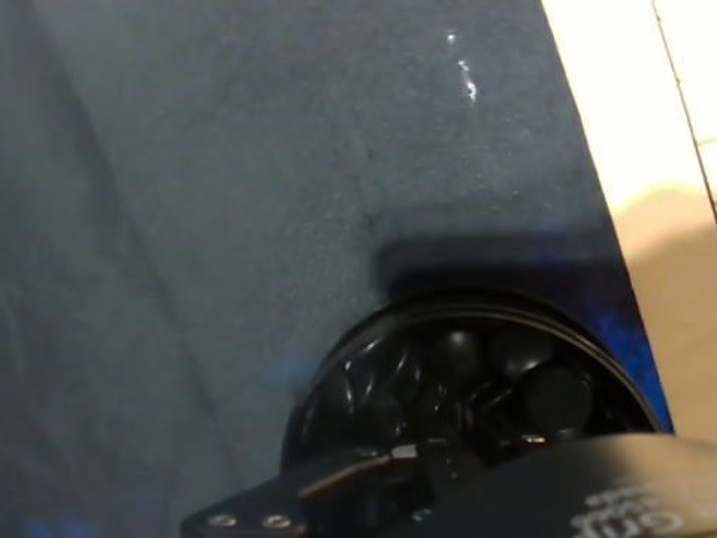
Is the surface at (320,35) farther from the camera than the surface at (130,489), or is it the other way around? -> The surface at (130,489).
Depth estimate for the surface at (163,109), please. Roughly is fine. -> About 11 inches.
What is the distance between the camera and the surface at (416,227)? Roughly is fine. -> About 10 inches.
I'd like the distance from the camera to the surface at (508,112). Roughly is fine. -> About 10 inches.
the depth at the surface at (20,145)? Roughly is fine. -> About 11 inches.
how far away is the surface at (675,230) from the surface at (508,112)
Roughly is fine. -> About 3 inches.
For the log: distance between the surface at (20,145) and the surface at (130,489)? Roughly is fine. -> About 6 inches.
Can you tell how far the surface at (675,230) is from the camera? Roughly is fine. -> About 10 inches.
